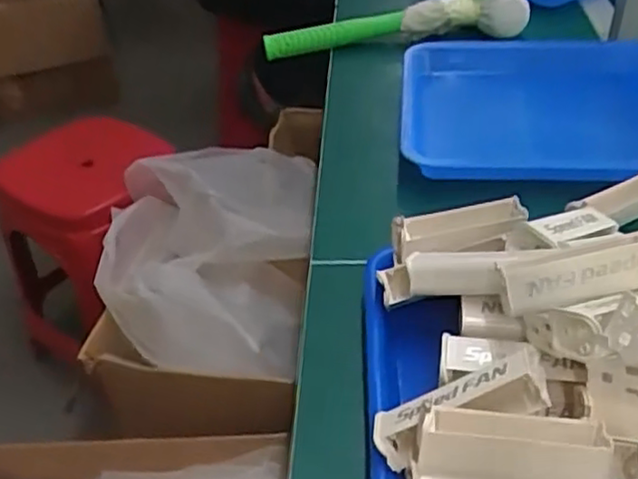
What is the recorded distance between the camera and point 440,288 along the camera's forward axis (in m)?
0.45

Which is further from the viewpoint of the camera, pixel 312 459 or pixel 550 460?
pixel 312 459

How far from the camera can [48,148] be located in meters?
1.37

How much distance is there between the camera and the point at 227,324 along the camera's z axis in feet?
2.95

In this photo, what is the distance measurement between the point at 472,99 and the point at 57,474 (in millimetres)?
686

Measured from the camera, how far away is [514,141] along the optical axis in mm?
868

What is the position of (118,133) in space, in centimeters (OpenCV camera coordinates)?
(-37.0, -19.4, 129.7)

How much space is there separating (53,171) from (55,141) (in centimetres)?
8.5

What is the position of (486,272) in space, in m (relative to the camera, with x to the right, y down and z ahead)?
(0.107, 0.021, 0.432)

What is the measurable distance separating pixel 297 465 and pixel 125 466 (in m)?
0.46

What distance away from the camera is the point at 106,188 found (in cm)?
121.1

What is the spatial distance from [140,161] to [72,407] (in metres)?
0.40

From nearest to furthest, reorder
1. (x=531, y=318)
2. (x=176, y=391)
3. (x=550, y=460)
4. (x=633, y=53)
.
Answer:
(x=550, y=460), (x=531, y=318), (x=633, y=53), (x=176, y=391)

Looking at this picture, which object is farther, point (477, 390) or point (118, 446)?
point (118, 446)

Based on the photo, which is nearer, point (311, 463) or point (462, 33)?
point (311, 463)

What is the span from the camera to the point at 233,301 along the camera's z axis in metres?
1.06

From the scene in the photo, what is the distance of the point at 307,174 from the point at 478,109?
0.43m

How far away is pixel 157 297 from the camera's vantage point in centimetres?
93.8

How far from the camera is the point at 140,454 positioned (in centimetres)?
82.7

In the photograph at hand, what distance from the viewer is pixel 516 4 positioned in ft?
2.89

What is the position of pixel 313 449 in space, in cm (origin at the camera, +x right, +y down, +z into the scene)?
(-0.4, 14.3, 46.3)

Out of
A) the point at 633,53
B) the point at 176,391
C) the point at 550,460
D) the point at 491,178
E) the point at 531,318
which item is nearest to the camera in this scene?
the point at 550,460

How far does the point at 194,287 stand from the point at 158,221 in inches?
10.80
